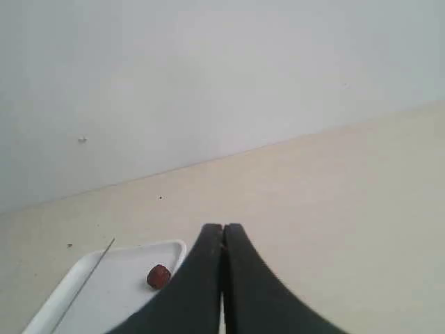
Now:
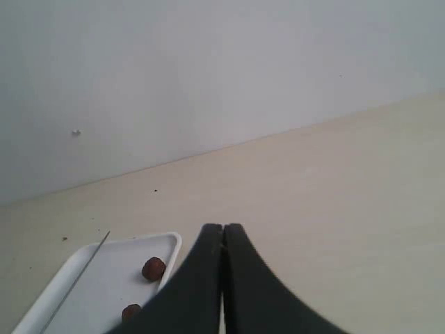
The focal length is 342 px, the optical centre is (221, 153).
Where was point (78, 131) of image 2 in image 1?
[84, 139]
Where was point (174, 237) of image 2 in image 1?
[179, 245]
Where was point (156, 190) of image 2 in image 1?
[160, 197]
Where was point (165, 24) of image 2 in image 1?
[172, 35]
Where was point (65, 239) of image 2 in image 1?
[70, 245]
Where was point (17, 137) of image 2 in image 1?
[25, 143]
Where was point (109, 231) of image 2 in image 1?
[114, 238]
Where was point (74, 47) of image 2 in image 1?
[82, 56]
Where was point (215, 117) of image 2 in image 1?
[219, 126]
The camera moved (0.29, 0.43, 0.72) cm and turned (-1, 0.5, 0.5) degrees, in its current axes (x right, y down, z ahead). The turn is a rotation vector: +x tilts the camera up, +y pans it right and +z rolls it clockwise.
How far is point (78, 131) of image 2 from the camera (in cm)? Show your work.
Same point in image 1: (84, 139)
Lens distortion: small
With the camera's turn undone = (84, 139) rotated by (1, -0.5, -0.5) degrees = (80, 134)
Disparity in y = 134 - 131 = 3 px, too small to triangulate
Depth by eye ≈ 73.4 cm
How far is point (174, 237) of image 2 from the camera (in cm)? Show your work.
Same point in image 1: (179, 245)
Lens distortion: small
With the camera's turn undone = (179, 245) rotated by (1, -0.5, -0.5) degrees = (177, 239)
Disparity in x = 177 - 174 = 3 px, too small to triangulate
Depth by eye ≈ 47.5 cm
